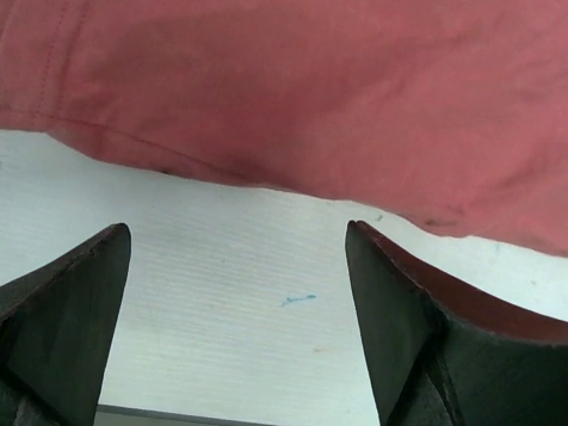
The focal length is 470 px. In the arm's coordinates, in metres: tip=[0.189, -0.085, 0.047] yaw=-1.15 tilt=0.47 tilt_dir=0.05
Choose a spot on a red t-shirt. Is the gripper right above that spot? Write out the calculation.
Red t-shirt: at (234, 90)
Where the gripper would land: (224, 176)
Gap right in the image ≈ 0.004 m
Gap up in the image ≈ 0.034 m
Image right, in the arm's axes = (cos(yaw), sin(yaw)) = (cos(-1.15), sin(-1.15)) = (0.408, -0.913)
Image up, in the arm's axes = (-sin(yaw), cos(yaw)) = (0.913, 0.408)
Move = gap right × image right + gap up × image up = 0.004 × (0.408, -0.913) + 0.034 × (0.913, 0.408) = (0.033, 0.010) m
Goal = tip + move = (0.189, -0.085) + (0.033, 0.010) = (0.222, -0.075) m
Length of the move = √(0.033² + 0.010²) = 0.034 m
Lined up (within 0.02 m)? 0.034 ≥ 0.02, so no
